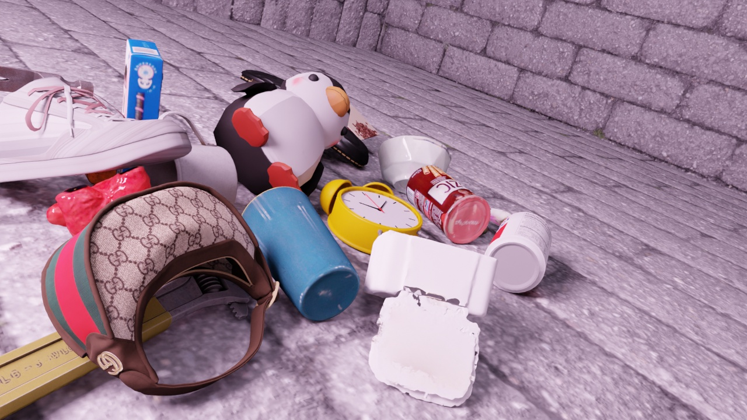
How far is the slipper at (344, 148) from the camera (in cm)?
93.1
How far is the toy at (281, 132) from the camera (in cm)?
69.5
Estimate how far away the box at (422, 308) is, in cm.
46.4
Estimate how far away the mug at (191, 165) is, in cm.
55.2
